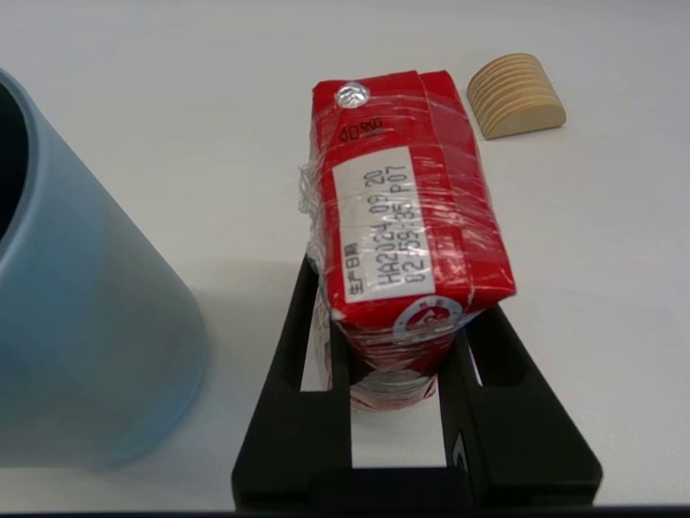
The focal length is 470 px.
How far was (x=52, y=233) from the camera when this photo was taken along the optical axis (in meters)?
0.08

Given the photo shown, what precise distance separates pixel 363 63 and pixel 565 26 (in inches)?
4.41

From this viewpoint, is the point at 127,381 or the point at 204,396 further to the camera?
the point at 204,396

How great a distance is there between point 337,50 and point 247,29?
5.2cm

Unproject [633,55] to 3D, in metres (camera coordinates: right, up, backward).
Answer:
(0.148, 0.105, -0.235)

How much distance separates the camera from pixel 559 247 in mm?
185

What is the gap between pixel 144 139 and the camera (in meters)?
0.22

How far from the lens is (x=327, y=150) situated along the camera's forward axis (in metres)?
0.08

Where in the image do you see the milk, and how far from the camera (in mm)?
(407, 216), 73 mm

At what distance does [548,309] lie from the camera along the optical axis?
173 mm

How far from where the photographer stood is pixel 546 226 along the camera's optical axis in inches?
7.47

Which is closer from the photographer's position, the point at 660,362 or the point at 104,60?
the point at 660,362

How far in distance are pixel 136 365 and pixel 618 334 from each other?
6.37 inches

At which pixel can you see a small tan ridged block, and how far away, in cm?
(517, 97), 20.1 cm

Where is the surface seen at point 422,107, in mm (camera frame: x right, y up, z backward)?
(14, 27, -84)

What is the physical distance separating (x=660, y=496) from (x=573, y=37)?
216 millimetres

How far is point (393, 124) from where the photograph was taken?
8.2 cm

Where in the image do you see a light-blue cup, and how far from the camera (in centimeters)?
[30,288], 7.4 centimeters

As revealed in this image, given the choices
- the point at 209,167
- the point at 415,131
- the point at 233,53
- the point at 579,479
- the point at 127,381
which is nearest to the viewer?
the point at 579,479

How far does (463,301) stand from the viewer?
0.07 m
